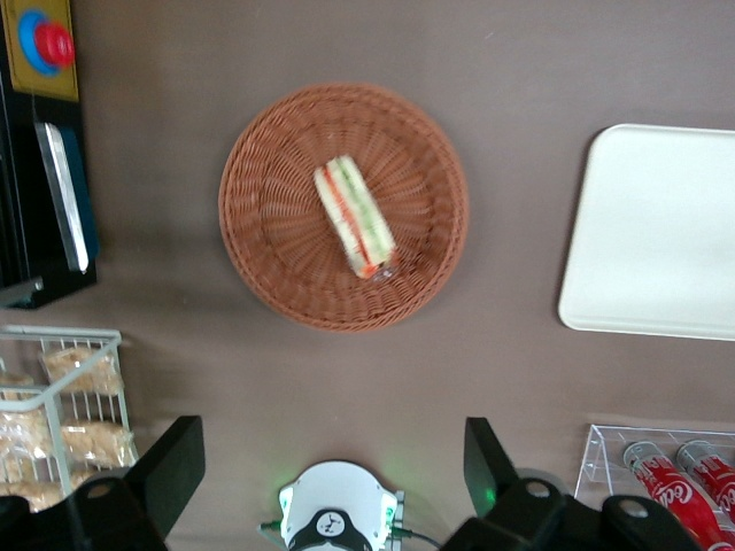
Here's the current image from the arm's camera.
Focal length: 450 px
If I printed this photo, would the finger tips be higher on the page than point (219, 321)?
No
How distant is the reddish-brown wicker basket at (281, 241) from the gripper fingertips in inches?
Around 17.3 in
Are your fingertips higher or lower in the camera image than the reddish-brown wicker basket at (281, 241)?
Lower
